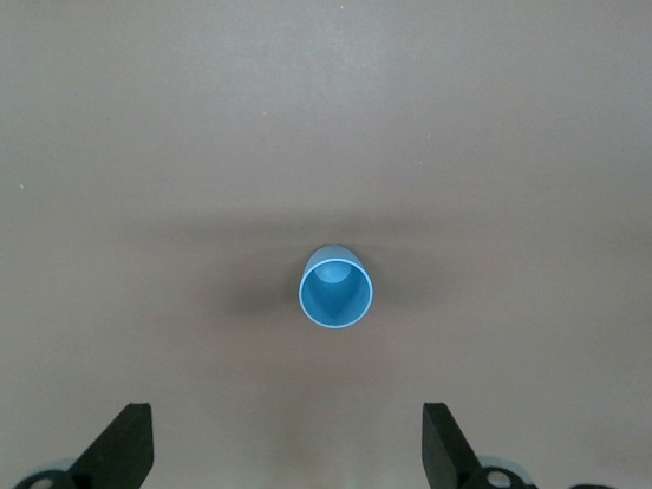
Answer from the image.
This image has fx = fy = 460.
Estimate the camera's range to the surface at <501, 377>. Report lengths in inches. about 25.0 inches
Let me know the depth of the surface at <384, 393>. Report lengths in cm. about 63.9 centimetres
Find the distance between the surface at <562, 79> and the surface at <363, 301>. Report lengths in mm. about 342 millimetres
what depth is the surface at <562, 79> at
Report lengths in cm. about 52.3 centimetres
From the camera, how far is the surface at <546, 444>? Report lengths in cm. about 67.1 centimetres
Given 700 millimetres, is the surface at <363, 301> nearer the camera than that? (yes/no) yes
